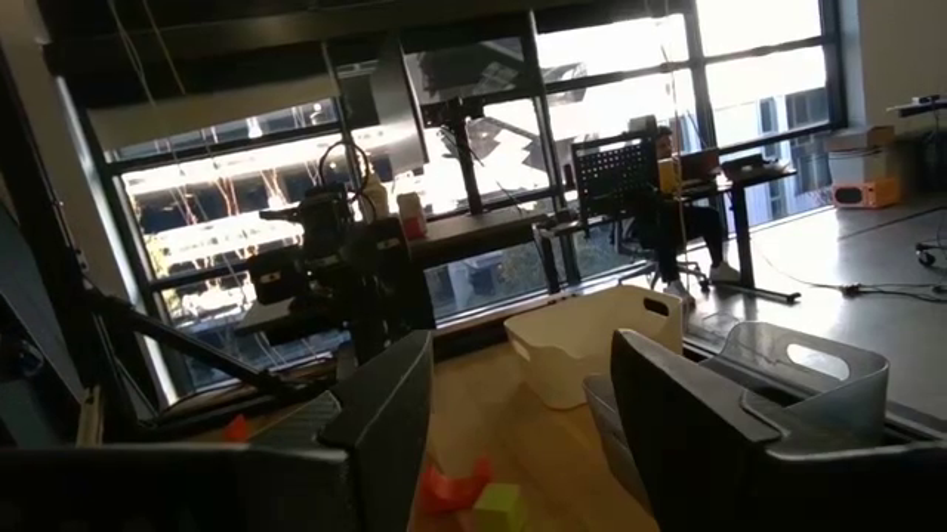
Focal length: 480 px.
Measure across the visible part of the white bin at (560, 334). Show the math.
True size ≈ 19.9 cm
Edge pixels: (523, 368), (681, 317)
Size in pixels = √((681 - 523)² + (368 - 317)²) = 166 px
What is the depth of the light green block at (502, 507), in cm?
38.4
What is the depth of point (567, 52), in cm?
362.2
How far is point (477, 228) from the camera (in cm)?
123.4
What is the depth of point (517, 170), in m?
3.622
